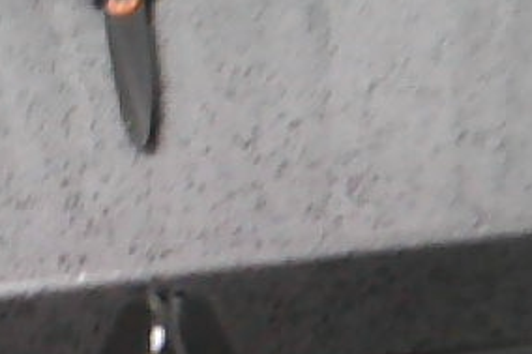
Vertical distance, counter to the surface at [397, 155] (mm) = 0
